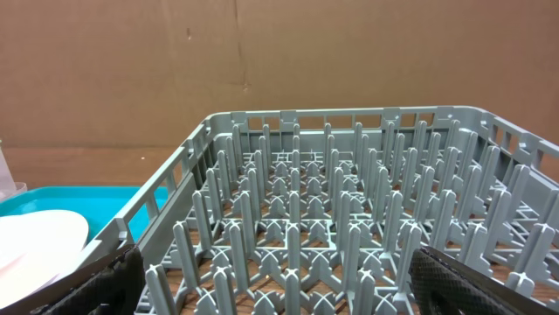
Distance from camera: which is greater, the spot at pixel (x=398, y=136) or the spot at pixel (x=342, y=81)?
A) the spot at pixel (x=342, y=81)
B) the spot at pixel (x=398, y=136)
A
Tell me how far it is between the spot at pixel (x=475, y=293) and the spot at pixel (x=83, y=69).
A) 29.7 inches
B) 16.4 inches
A
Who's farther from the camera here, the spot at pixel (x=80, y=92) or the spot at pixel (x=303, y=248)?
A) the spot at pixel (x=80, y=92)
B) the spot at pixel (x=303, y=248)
A
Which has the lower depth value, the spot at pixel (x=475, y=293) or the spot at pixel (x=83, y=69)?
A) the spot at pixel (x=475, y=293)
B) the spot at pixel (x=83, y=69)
A
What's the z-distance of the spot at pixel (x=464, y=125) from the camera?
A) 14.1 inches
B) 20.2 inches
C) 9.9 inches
B
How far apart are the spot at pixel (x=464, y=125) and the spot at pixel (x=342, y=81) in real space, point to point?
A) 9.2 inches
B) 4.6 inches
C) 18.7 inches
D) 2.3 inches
A
